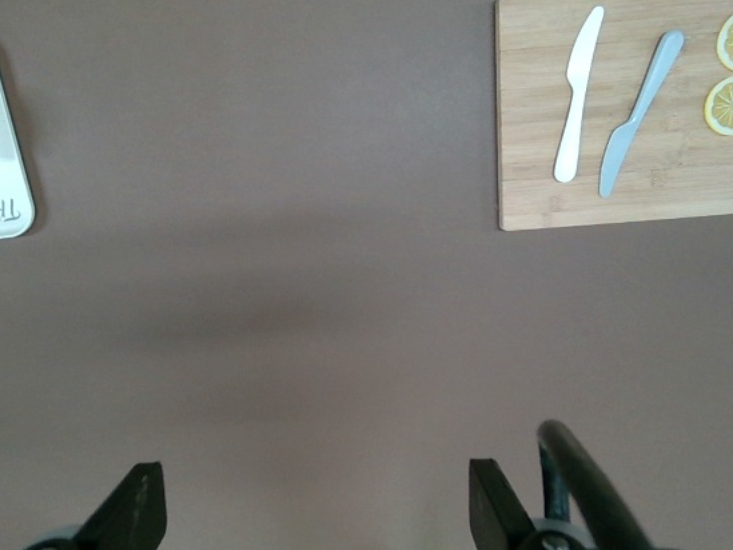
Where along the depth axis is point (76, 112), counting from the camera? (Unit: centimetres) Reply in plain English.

I'd estimate 55.5 cm.

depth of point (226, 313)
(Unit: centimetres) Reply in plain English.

Estimated at 60.6 cm.

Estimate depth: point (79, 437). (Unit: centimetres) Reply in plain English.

64.1 cm from the camera.

